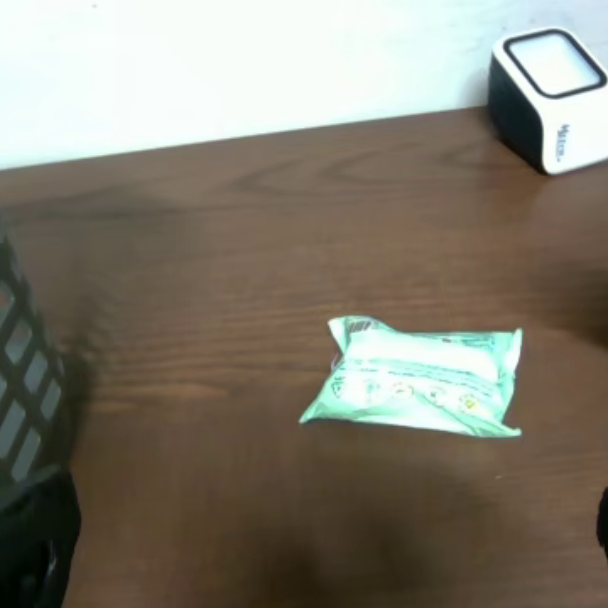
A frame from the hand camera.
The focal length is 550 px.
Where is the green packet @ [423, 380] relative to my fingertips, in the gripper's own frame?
2.0 inches to the right, then 4.2 inches down, then 7.7 inches forward
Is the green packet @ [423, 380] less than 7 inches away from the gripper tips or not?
No
